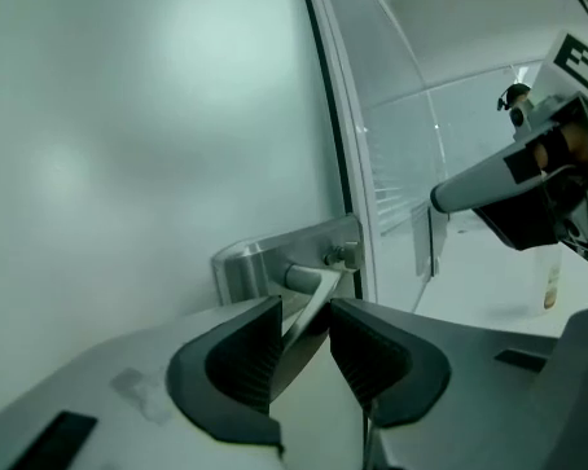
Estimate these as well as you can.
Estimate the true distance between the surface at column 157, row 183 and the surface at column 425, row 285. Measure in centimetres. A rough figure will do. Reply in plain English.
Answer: Close to 74 cm.
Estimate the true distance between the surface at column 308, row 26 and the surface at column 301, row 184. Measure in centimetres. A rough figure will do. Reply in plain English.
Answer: Close to 29 cm.
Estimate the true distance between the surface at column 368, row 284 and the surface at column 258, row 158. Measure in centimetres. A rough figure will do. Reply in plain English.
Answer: Close to 22 cm.
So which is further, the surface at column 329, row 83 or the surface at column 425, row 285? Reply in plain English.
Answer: It's the surface at column 425, row 285.
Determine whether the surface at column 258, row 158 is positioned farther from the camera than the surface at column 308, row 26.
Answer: no
